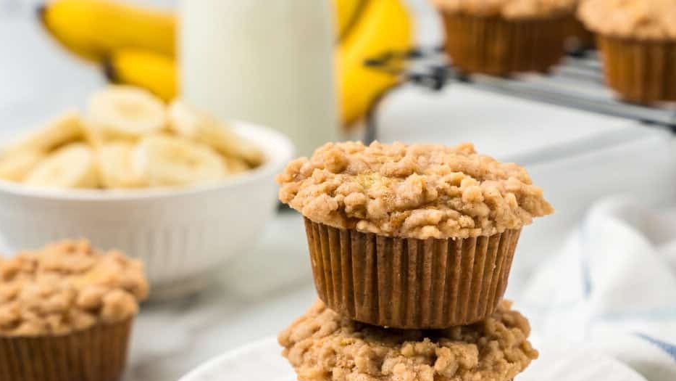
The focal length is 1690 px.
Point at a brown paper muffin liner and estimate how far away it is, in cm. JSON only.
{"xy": [409, 276], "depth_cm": 47.3}
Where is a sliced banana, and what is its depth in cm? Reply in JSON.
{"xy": [211, 132], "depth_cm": 68.5}
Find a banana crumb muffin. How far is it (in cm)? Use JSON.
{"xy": [410, 229], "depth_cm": 45.9}
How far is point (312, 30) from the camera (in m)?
0.789
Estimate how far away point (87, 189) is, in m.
0.649
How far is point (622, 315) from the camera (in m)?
0.613
